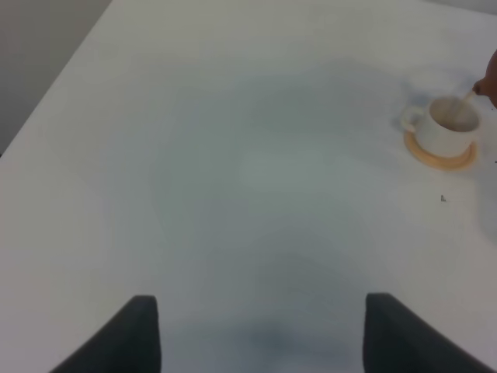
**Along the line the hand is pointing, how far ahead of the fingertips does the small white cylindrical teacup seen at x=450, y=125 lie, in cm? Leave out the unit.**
36.8

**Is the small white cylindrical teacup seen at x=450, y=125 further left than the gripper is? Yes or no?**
no

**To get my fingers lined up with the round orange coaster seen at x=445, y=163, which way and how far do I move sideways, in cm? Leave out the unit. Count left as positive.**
-19.3

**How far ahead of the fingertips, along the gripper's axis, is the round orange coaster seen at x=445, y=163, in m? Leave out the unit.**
0.347

